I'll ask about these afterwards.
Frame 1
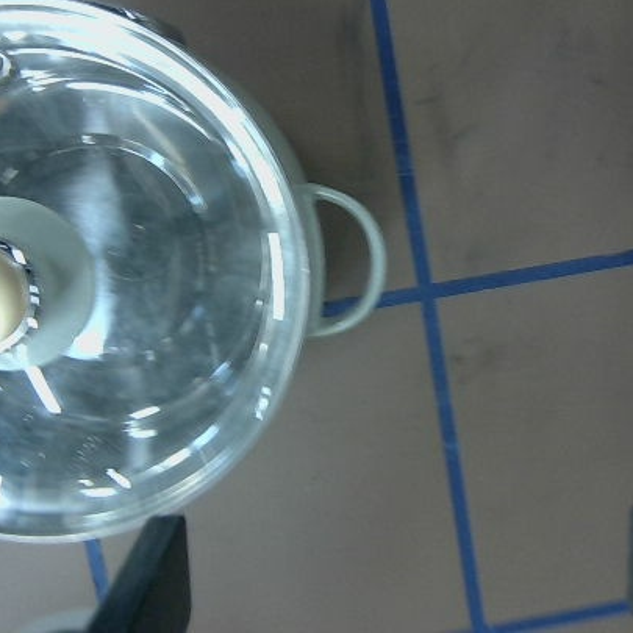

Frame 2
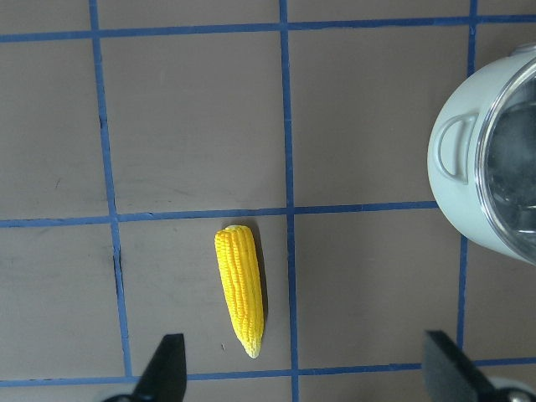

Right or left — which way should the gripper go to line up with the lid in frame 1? Left.
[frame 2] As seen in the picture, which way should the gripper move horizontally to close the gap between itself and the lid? Right.
